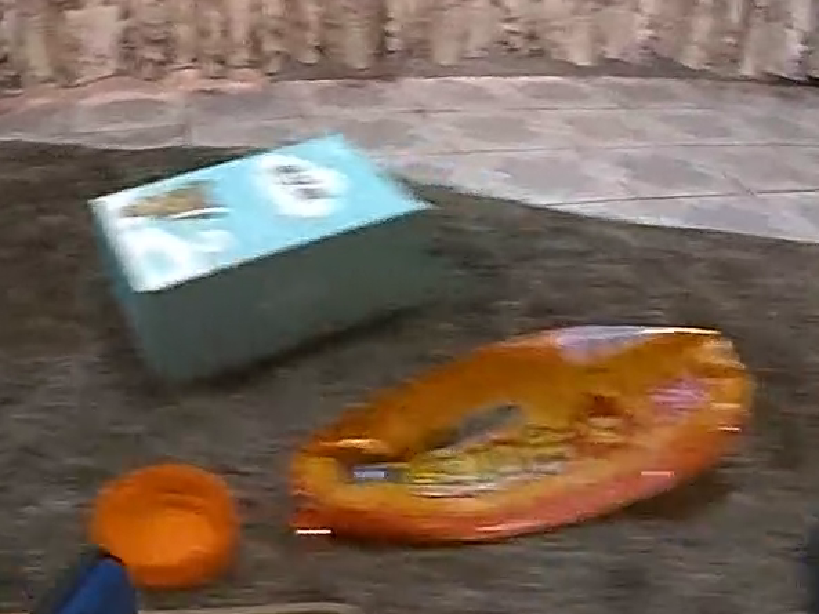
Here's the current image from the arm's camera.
### Find an orange snack bag. Give the pixel, then the depth in m.
(531, 432), 0.27 meters

### the depth at the teal box seen at (261, 253)? A rough figure will do. Answer in a sentence.
Seen from the camera, the teal box seen at (261, 253) lies at a depth of 0.28 meters.

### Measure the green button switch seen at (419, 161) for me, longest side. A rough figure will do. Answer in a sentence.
I'd need a view that shows the green button switch, and this one doesn't.

